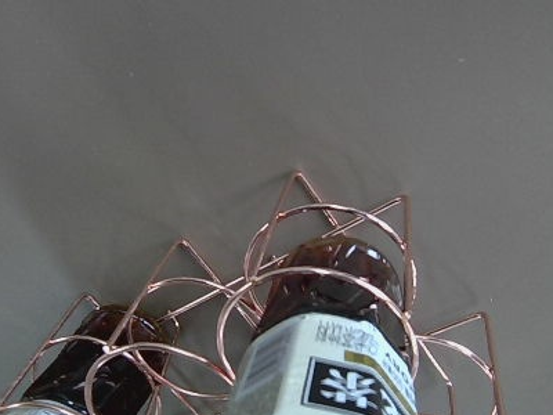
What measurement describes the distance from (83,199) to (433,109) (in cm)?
20.9

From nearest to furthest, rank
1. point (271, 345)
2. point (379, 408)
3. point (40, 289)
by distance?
1. point (379, 408)
2. point (271, 345)
3. point (40, 289)

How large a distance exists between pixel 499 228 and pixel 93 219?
0.777 feet

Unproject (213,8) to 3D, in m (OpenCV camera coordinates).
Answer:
(-0.031, -0.097, 0.318)

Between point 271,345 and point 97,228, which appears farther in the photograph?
point 97,228

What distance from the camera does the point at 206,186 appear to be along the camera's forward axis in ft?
1.204

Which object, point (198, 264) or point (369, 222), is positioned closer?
point (369, 222)

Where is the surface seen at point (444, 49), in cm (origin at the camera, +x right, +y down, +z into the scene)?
(7.8, -7.4, 31.0)

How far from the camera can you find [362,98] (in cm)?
32.8

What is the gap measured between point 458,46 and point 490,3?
0.022 m

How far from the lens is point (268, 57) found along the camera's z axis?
325 mm

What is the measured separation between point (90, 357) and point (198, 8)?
0.202 meters

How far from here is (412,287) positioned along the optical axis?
1.197ft

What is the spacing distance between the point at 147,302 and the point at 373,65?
0.210 m

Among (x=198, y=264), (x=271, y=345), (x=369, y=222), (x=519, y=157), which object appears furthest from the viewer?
(x=198, y=264)

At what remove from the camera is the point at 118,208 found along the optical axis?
0.385m

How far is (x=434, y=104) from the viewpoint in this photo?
1.059 feet

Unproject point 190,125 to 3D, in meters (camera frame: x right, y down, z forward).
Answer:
(-0.047, -0.045, 0.350)

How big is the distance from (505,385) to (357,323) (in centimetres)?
21.2

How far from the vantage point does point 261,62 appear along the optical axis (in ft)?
1.073

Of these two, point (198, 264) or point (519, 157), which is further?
point (198, 264)

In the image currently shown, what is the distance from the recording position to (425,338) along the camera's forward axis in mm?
386

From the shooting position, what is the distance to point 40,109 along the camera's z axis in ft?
1.185
